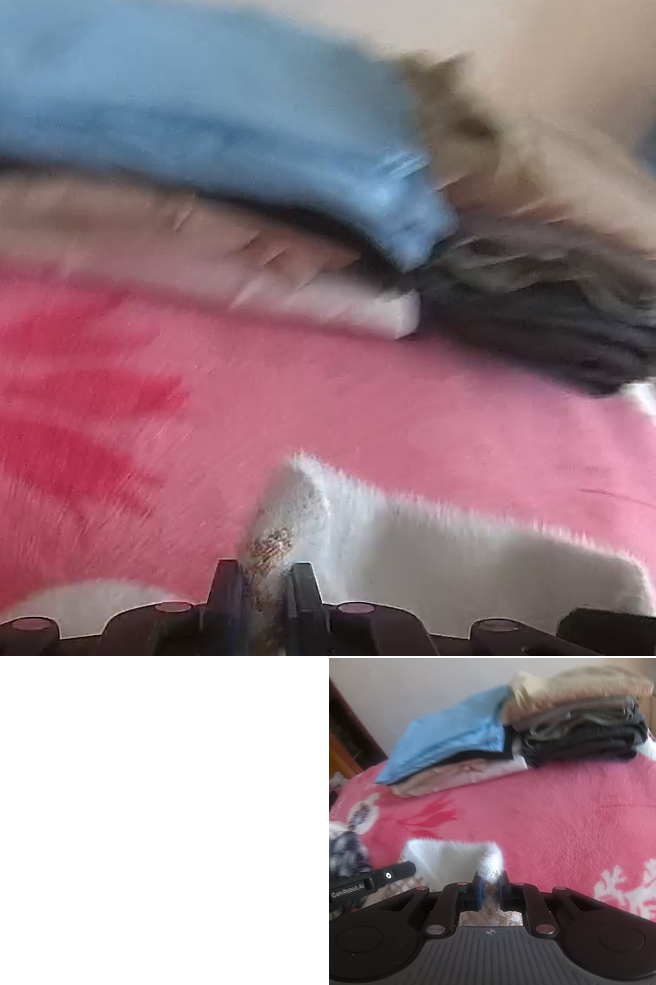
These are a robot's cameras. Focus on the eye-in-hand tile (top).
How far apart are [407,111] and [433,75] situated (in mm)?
66

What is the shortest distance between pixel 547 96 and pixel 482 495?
1189 mm

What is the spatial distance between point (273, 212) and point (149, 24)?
0.486 feet

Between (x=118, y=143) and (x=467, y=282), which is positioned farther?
(x=467, y=282)

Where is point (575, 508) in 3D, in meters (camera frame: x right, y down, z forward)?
(0.140, 0.096, 0.337)

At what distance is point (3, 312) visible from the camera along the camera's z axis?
0.268m

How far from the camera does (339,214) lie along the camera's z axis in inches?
11.80

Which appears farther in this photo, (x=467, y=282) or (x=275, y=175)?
(x=467, y=282)

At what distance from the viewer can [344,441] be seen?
0.304 m

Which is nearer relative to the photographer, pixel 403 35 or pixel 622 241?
pixel 622 241

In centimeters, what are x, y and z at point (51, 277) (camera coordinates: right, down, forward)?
(-12.8, -2.6, 28.9)

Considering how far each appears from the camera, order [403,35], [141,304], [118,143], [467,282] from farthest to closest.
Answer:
1. [403,35]
2. [467,282]
3. [141,304]
4. [118,143]

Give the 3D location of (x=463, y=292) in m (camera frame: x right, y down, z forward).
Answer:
(0.080, -0.022, 0.383)

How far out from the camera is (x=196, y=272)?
31.1 centimetres

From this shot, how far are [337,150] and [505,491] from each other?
18.9cm

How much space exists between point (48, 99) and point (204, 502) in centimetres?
18.0

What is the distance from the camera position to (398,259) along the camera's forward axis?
1.066ft

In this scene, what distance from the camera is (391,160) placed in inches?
12.67

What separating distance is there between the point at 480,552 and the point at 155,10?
1.154ft

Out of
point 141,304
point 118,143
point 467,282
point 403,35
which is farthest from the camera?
point 403,35

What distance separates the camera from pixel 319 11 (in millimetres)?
1131

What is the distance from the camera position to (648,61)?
1223 mm

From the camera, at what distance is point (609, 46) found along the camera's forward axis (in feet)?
3.940
